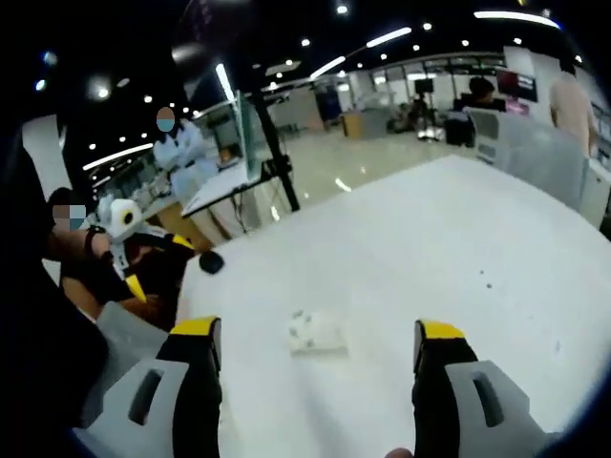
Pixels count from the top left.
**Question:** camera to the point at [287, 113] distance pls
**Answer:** 5.007 metres

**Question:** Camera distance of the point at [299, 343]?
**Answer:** 0.228 metres

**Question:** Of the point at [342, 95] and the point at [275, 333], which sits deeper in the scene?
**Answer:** the point at [342, 95]

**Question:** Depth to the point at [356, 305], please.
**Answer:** 0.308 metres

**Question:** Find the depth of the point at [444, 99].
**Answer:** 3.275 metres

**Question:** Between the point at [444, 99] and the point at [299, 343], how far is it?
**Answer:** 5.395 metres

